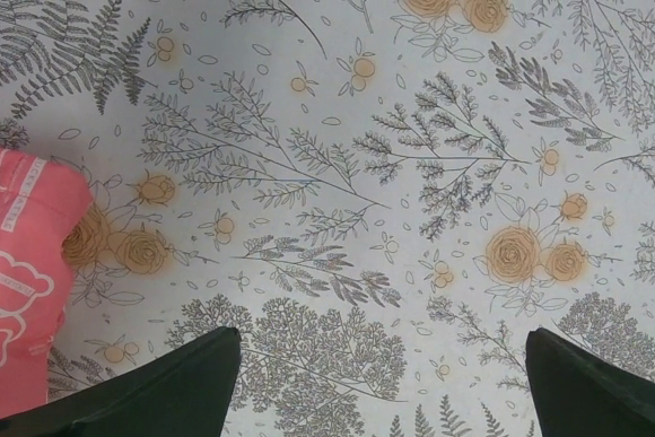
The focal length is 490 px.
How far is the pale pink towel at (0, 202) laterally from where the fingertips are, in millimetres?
187 millimetres to the left
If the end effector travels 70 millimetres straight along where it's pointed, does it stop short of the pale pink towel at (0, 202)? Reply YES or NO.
YES
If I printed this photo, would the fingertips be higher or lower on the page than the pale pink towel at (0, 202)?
lower
